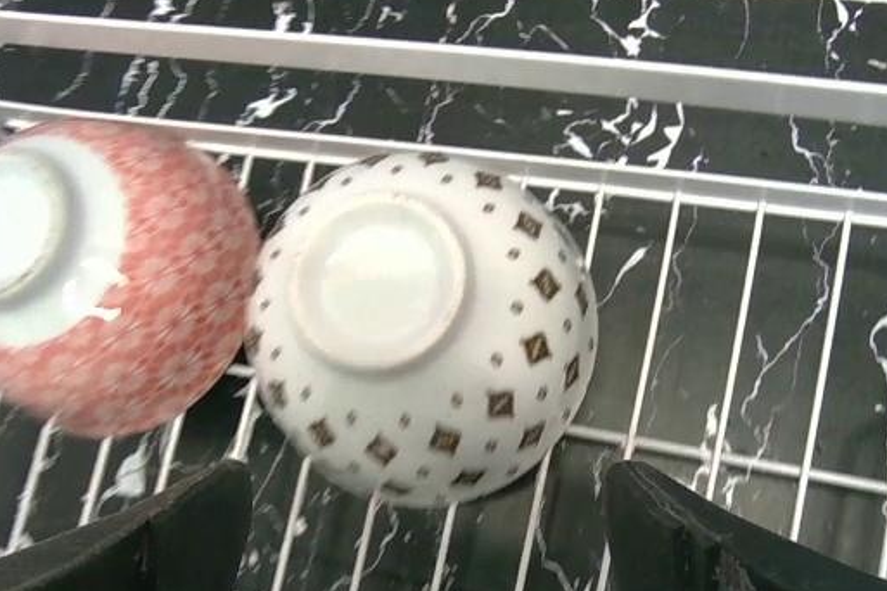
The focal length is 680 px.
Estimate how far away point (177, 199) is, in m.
0.217
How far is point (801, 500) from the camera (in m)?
0.244
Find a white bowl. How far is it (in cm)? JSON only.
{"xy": [422, 343], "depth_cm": 17.2}
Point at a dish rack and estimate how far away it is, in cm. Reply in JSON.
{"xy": [841, 101], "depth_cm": 16.3}
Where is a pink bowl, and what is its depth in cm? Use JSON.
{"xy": [92, 305], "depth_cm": 20.4}
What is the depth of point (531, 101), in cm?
28.8
